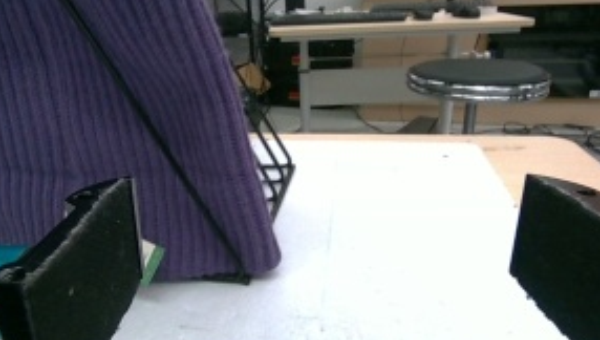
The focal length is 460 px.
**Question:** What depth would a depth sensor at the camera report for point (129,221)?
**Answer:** about 0.092 m

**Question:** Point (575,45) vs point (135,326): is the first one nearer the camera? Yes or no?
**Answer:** no

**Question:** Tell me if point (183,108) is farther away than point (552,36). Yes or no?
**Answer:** no

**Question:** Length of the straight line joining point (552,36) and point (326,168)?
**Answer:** about 2.417 m

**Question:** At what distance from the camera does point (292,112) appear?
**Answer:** about 2.982 m

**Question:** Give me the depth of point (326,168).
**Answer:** about 0.385 m

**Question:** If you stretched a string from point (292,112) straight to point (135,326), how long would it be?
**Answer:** about 2.804 m

